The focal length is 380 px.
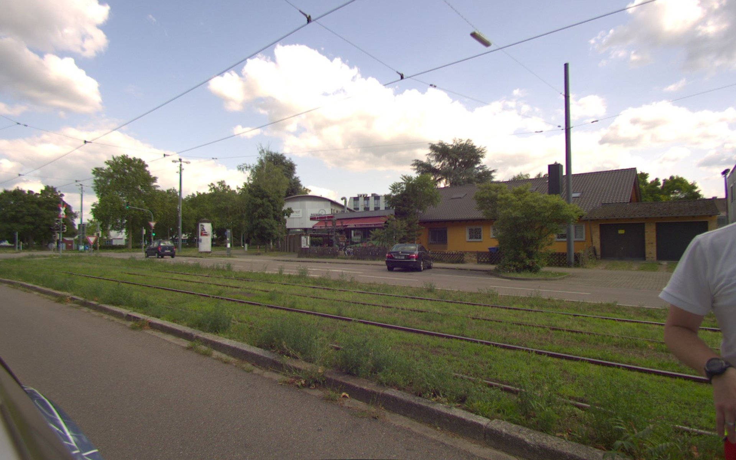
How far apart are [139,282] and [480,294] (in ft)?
40.0

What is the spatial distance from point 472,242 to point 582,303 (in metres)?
25.3

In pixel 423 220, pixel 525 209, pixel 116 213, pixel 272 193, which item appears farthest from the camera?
pixel 116 213

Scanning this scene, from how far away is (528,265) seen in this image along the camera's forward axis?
17.7 m

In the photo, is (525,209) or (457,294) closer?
(457,294)

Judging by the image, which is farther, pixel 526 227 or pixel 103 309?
pixel 526 227

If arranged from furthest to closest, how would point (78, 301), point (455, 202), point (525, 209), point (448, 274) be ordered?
point (455, 202)
point (448, 274)
point (525, 209)
point (78, 301)

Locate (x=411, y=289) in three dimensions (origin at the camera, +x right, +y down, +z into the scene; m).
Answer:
(1.43, 1.71, 11.09)

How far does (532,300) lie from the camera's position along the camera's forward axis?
29.3 feet

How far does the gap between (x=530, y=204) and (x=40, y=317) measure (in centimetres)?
1675

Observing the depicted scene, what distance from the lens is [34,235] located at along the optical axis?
77.9m

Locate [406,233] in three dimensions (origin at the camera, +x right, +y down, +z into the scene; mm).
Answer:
(3737, 364, 32393)

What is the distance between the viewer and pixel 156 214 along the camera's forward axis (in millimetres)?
76111

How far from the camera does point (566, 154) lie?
21180 millimetres

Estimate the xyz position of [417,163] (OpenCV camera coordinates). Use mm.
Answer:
(9244, -10595, 64016)

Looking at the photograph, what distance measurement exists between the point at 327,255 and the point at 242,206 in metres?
21.8

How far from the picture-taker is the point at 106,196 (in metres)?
73.7

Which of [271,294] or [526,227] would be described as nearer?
[271,294]

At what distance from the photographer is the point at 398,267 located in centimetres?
1932

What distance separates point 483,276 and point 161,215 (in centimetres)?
7554

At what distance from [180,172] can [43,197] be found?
181 ft

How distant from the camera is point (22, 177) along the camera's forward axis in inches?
921

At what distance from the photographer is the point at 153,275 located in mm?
17481
